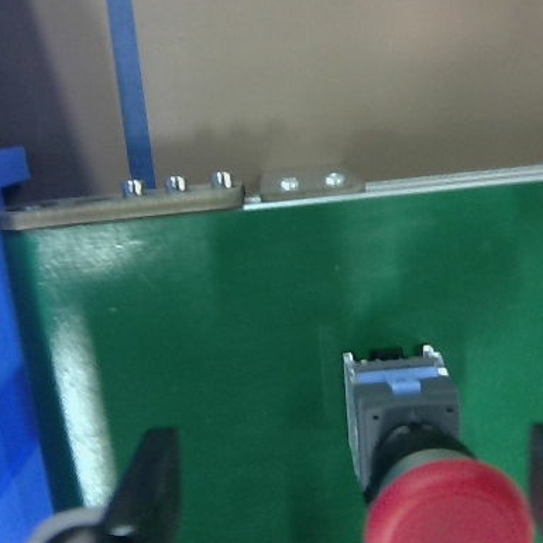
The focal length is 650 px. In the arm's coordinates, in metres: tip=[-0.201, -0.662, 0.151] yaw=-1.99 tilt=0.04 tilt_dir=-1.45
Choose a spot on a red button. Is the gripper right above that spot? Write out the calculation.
Red button: at (461, 504)
Spot straight below the gripper: (326, 353)
Gap right in the picture ≈ 0.030 m
Gap up in the picture ≈ -0.021 m
Picture right, in the arm's axes = (cos(yaw), sin(yaw)) = (cos(-1.99), sin(-1.99)) = (-0.407, -0.913)
Picture up, in the arm's axes = (-sin(yaw), cos(yaw)) = (0.913, -0.407)
Move = gap right × picture right + gap up × picture up = 0.030 × (-0.407, -0.913) + (-0.021) × (0.913, -0.407) = (-0.031, -0.019) m
Target = tip + move = (-0.201, -0.662) + (-0.031, -0.019) = (-0.232, -0.681) m
Length of the move = √((-0.031)² + (-0.019)²) = 0.036 m
Lined up (within 0.02 m)? 0.036 ≥ 0.02, so no
